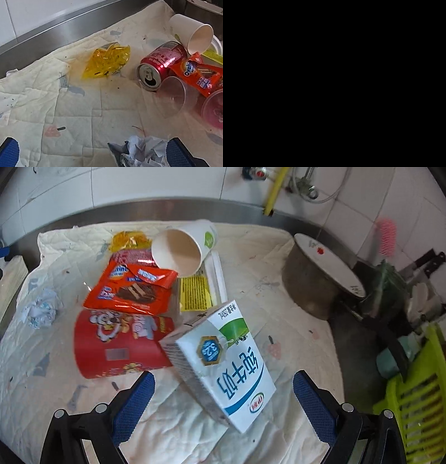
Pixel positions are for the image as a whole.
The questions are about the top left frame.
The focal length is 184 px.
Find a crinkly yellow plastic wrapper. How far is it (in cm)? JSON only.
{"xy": [107, 60], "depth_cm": 34.9}
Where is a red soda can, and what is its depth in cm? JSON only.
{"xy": [162, 68], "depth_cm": 29.5}
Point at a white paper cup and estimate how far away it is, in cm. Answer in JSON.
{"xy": [195, 34], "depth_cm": 31.0}
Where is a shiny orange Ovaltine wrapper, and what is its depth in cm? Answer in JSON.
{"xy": [201, 74], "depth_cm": 27.5}
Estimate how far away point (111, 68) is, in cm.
36.2
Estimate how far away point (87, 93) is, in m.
0.34
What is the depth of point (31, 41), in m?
0.30
